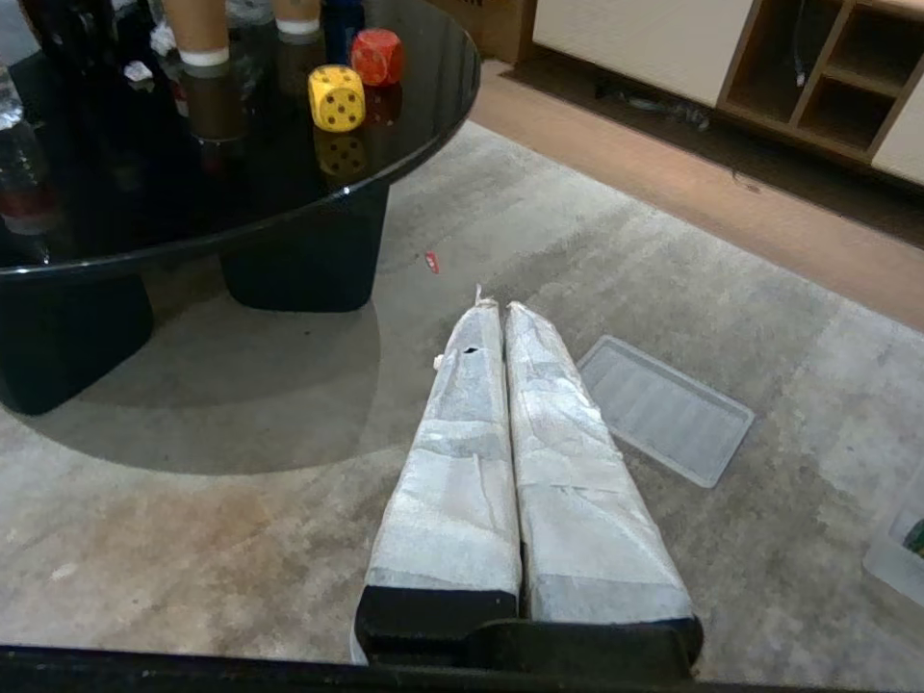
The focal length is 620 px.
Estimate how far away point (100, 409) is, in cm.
92.8
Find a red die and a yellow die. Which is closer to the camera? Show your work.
Red die: at (378, 46), depth ≈ 71.0 cm
Yellow die: at (336, 88), depth ≈ 62.0 cm
Compare the depths: 62.0 < 71.0
Answer: yellow die
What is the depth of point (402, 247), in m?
1.25
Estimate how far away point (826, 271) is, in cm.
126.6
